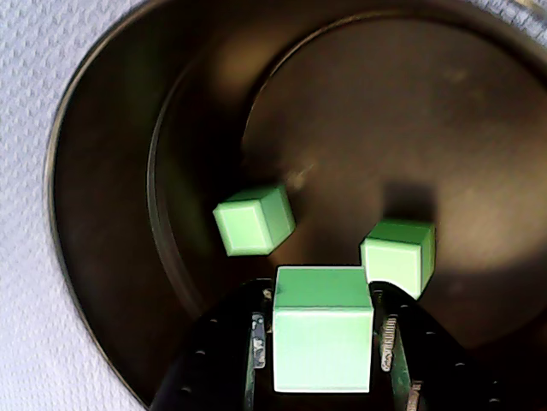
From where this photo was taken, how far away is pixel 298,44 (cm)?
around 18 centimeters
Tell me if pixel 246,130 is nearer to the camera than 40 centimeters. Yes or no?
yes
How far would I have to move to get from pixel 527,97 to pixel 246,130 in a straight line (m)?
around 0.12 meters
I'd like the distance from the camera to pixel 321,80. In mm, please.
around 179 millimeters
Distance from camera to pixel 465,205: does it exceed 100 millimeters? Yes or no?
yes
